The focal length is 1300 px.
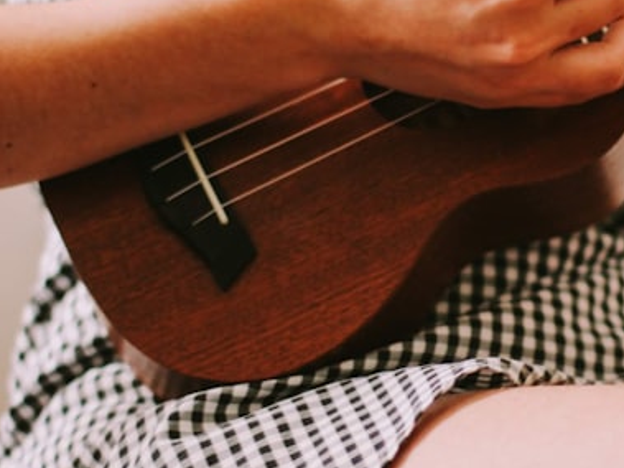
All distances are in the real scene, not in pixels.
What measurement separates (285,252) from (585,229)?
0.20 m

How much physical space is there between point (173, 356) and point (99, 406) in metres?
0.08

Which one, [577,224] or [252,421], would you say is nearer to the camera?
[252,421]

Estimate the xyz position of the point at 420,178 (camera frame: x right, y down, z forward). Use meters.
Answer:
(0.06, -0.03, 0.72)

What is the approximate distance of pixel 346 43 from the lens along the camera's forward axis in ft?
2.19

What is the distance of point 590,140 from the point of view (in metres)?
0.73

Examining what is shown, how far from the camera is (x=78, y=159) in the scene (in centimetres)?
69

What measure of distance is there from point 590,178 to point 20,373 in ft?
1.19

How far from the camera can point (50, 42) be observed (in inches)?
26.0

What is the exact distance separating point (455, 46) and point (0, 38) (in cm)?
22

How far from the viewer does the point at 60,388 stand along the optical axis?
782mm

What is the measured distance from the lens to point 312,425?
0.61 metres

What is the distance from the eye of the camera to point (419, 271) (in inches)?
27.4

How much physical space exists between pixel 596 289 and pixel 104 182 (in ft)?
0.96

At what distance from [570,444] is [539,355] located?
199 millimetres

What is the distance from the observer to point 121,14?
0.67 meters

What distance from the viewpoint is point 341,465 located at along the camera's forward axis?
575 millimetres

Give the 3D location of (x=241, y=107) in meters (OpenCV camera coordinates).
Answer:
(-0.04, -0.07, 0.70)

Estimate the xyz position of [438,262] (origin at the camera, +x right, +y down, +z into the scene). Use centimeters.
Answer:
(7, 2, 71)
